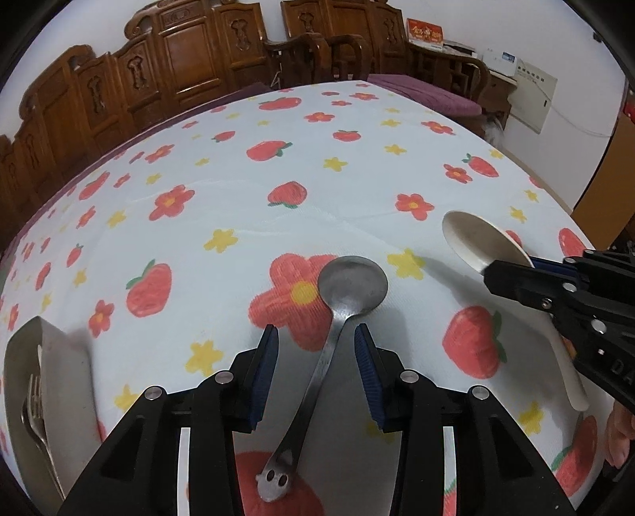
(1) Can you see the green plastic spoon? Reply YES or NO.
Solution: NO
(2) What depth does the camera see the metal spoon at <349, 290> at? Tell me briefly. Write "absent" for anything that's not in the picture.
Solution: Somewhere near 14.8 cm.
